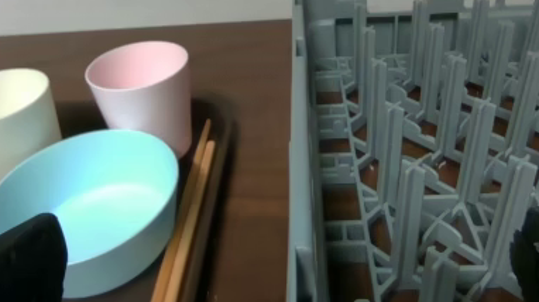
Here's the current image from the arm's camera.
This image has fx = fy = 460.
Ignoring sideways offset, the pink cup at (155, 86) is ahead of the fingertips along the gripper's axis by 0.22 metres.
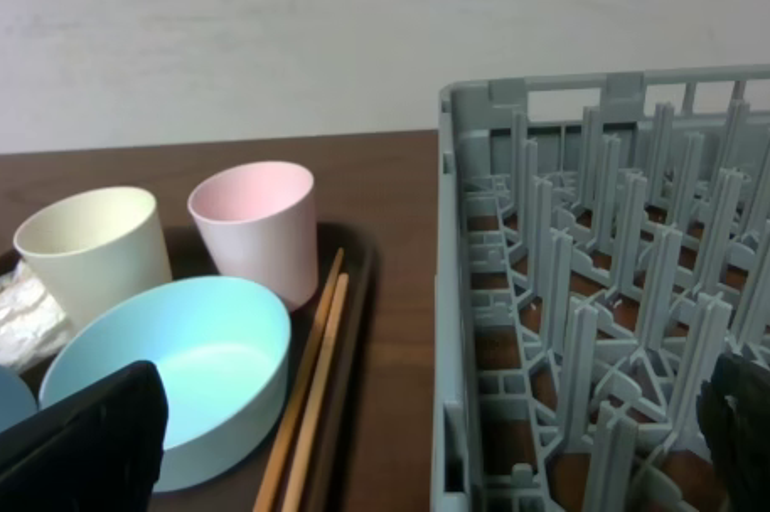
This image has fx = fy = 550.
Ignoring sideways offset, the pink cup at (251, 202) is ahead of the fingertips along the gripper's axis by 0.27 metres.
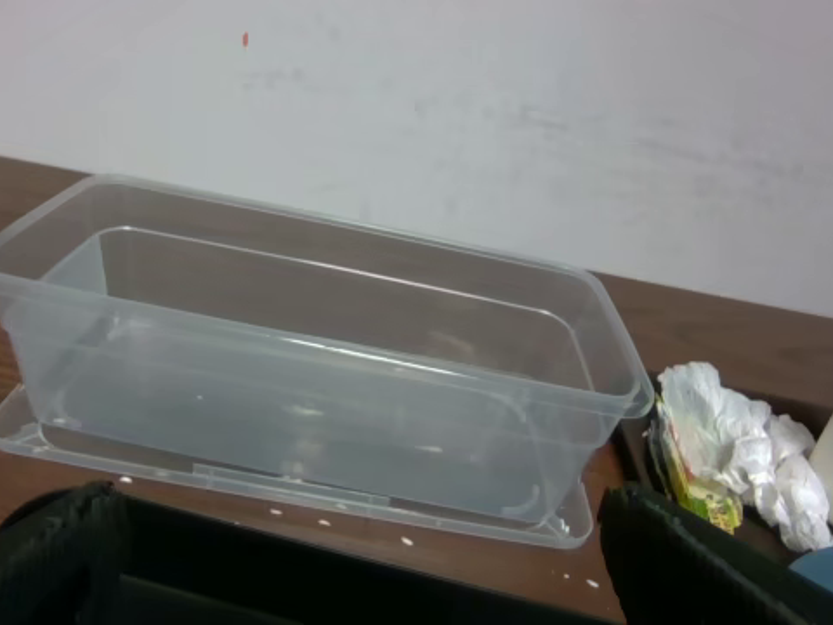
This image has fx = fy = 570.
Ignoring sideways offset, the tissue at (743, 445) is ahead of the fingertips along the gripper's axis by 0.20 metres.
